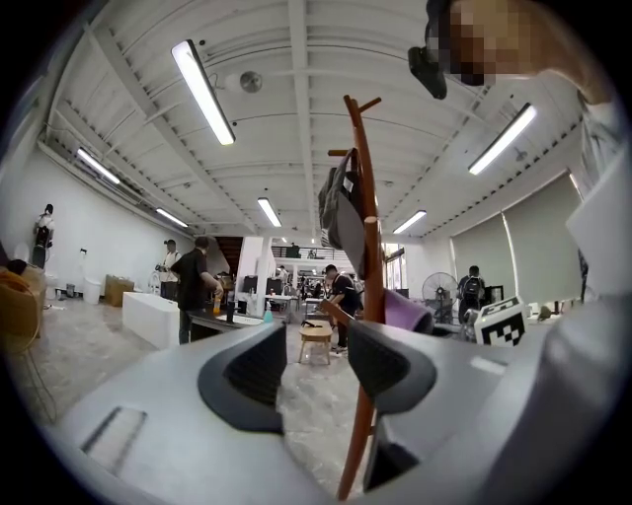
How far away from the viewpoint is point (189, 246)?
410.3cm

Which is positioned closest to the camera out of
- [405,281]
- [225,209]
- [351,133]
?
[351,133]

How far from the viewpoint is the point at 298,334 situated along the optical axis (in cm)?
295.4

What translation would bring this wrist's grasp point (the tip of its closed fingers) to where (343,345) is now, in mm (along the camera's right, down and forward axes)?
(437, 1667, 2289)

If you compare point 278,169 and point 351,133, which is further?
point 278,169

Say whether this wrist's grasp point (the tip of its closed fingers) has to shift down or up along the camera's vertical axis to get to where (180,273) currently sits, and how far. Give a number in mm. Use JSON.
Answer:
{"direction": "down", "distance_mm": 198}

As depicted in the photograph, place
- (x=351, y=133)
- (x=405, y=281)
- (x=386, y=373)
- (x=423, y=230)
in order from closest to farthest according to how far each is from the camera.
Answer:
(x=386, y=373), (x=351, y=133), (x=423, y=230), (x=405, y=281)

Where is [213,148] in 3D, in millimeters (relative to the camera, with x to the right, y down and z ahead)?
(-1506, -1478, 1625)

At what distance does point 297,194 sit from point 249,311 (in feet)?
10.429

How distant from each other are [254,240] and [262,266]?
0.929m

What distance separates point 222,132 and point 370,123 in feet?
5.314

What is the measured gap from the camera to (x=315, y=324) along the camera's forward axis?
235.8 centimetres

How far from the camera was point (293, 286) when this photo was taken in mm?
4088

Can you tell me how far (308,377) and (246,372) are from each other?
79.75 inches

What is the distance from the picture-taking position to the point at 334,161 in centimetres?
195.0

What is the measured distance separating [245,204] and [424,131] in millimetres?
3520

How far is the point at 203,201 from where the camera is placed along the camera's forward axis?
2.924 metres

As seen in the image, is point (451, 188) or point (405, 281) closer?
point (451, 188)

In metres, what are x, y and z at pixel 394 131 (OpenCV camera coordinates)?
(0.905, -1.423, 1.374)

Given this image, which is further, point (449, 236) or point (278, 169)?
point (449, 236)

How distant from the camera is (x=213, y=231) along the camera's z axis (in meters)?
4.081

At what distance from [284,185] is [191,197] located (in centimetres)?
235.1

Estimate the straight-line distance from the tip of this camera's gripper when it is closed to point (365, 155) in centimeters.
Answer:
35.2

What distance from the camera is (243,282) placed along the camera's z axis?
401.0cm

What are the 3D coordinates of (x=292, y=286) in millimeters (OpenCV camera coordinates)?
(-725, 1015, 4097)

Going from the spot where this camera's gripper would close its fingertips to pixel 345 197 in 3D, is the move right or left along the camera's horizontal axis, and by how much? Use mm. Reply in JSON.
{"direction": "right", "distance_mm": 36}

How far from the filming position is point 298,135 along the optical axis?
1567mm
